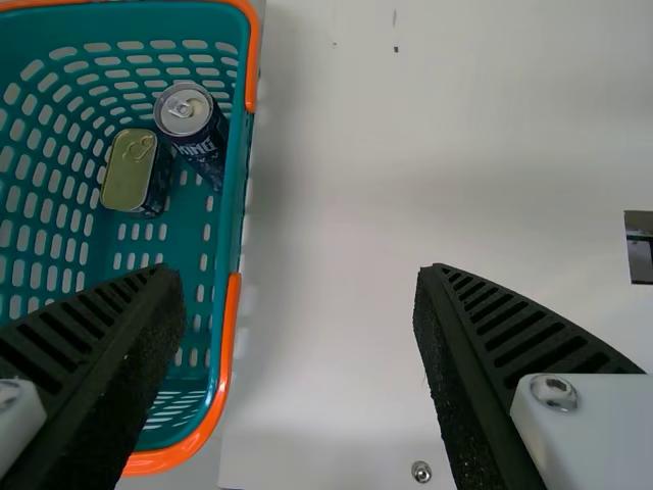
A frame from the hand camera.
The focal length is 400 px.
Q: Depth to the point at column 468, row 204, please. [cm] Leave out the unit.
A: 33.3
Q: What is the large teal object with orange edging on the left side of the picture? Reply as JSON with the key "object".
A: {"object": "plastic basket"}
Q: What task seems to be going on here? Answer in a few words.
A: putting items into or taking them out of a container
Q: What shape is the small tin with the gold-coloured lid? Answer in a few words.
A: rectangular with rounded corners
